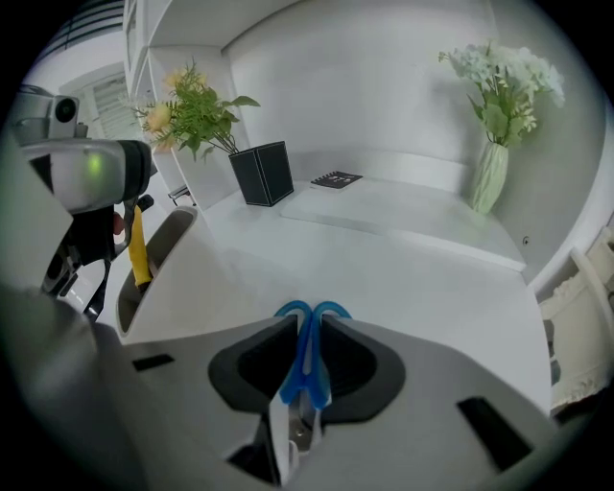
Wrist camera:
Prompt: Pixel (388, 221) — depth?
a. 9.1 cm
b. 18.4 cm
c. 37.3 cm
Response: b

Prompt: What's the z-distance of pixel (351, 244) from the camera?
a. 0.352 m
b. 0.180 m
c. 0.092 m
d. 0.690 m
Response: b

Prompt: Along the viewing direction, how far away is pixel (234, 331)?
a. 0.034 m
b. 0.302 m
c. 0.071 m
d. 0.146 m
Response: c

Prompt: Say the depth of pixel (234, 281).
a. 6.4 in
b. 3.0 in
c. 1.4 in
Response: a

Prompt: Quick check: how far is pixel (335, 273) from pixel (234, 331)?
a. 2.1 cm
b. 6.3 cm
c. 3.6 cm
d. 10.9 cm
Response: d

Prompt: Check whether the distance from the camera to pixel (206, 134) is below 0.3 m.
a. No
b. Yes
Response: b

